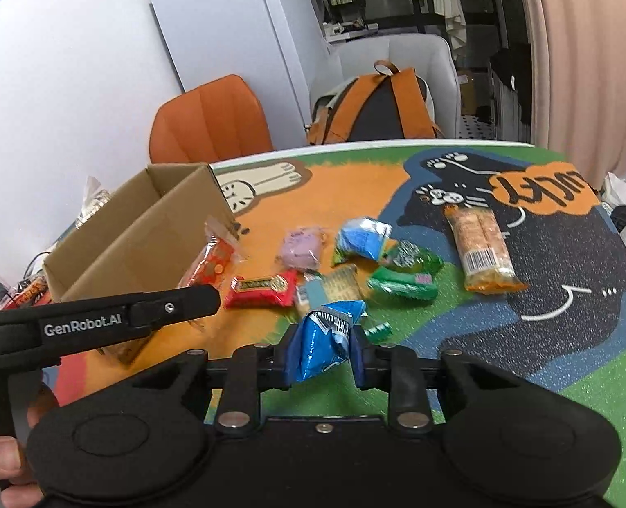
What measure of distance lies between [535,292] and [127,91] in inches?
50.79

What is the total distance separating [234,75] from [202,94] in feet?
0.496

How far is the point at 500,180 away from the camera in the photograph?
0.314m

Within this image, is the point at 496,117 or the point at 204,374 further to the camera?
the point at 496,117

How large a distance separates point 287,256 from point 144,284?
138mm

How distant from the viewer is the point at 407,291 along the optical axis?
0.211 metres

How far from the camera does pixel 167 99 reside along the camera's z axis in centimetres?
106.7

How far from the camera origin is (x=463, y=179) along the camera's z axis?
1.097ft

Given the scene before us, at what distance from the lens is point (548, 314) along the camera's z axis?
0.177 metres

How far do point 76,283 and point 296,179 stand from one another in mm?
327

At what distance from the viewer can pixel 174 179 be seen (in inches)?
13.76

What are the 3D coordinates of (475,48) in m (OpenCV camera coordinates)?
(1.565, -2.031, 2.184)

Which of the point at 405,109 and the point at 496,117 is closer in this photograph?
the point at 405,109

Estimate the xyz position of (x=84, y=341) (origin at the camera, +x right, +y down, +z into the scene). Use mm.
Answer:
(-86, 32, 88)

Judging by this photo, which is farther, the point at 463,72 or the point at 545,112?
the point at 463,72

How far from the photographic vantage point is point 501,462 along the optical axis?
3.7cm

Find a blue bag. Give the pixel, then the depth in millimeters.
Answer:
[322,341], 129 millimeters

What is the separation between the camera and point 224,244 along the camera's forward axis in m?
0.194
